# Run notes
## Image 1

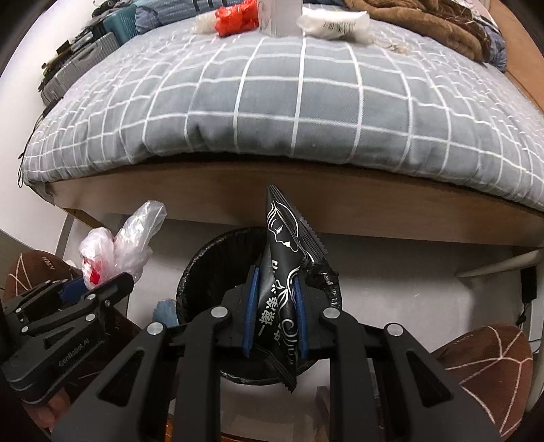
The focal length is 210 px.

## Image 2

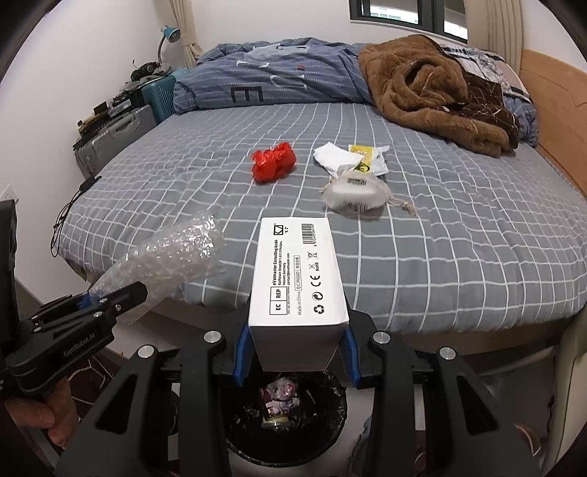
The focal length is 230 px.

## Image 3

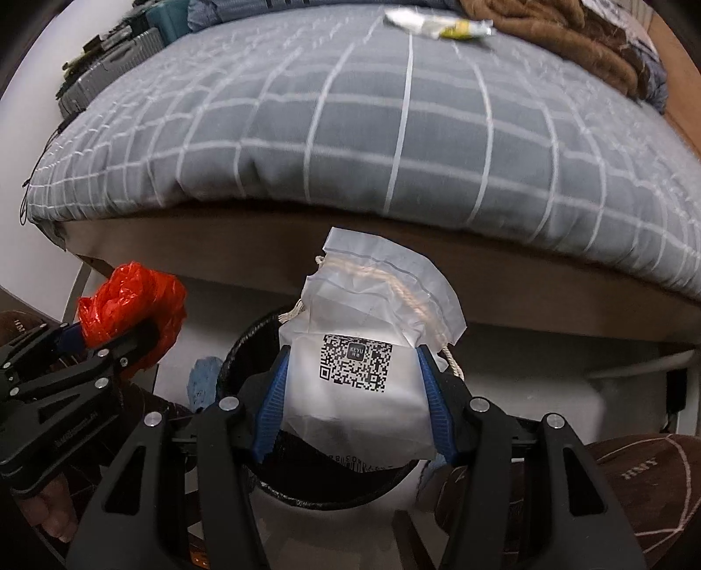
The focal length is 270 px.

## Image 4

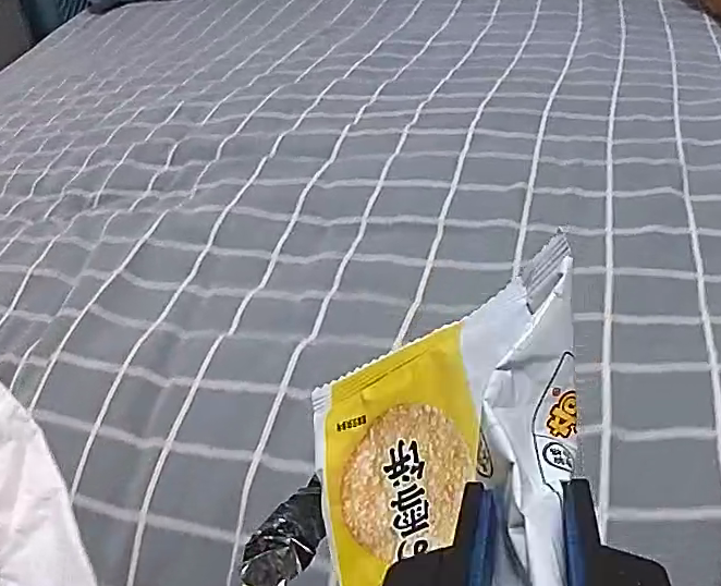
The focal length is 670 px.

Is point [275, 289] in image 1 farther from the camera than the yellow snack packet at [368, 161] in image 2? No.
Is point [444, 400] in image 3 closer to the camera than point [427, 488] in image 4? Yes.
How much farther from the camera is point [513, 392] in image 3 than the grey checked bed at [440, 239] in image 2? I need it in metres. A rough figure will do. 0.22 meters.
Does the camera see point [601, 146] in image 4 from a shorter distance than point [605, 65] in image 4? Yes.
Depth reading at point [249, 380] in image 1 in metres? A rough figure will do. 0.27 meters.
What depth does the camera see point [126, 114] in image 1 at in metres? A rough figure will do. 0.17 meters.
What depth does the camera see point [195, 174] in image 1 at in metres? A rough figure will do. 0.25 meters.
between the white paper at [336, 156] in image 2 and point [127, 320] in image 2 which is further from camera The white paper at [336, 156] in image 2.
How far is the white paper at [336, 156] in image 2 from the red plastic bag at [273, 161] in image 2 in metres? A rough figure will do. 0.13 meters.
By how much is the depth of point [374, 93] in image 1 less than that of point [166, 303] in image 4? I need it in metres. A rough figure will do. 0.25 meters.
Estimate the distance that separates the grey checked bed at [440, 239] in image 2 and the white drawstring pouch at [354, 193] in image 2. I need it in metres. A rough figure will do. 0.15 meters.
